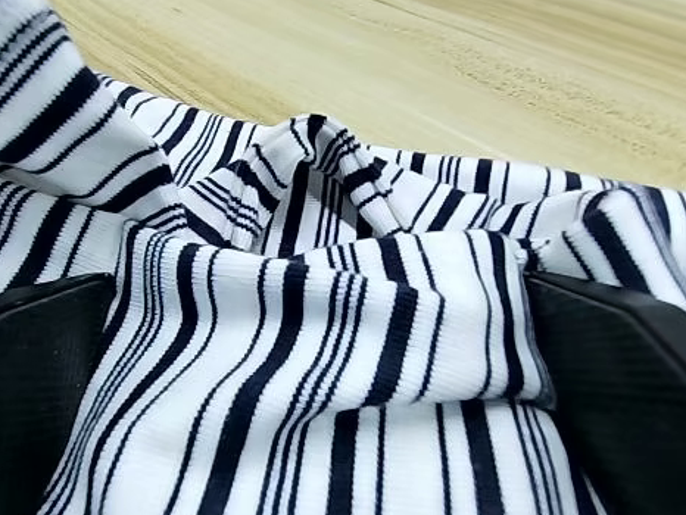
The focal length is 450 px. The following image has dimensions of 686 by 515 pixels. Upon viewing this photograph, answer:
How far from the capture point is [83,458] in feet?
0.235

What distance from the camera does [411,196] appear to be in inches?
4.60

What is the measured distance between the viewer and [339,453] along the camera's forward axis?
72 mm

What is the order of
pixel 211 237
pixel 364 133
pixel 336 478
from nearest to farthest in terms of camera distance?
pixel 336 478, pixel 211 237, pixel 364 133

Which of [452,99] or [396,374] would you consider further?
[452,99]

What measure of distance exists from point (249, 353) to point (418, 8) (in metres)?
0.188

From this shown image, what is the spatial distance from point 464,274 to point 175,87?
0.459ft

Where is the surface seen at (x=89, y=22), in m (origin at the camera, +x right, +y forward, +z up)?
(-0.119, 0.204, 0.110)

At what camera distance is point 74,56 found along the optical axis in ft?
0.269

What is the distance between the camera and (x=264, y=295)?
0.083 metres

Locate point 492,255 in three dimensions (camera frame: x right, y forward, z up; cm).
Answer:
(2.9, 9.0, 0.0)

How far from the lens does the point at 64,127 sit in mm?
87

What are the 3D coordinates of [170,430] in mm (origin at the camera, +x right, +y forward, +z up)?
(-28, 72, -28)

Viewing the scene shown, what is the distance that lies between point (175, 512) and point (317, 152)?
8.6 centimetres

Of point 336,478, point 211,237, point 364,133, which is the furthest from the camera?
point 364,133

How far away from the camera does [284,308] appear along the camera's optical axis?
0.082 metres

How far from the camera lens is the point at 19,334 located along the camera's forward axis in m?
0.066

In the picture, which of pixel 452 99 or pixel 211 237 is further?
pixel 452 99

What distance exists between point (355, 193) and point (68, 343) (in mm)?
71

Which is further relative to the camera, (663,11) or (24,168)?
(663,11)

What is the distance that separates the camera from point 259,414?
0.237 ft

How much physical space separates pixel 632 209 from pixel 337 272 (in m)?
0.054

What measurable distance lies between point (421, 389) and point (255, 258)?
38 millimetres
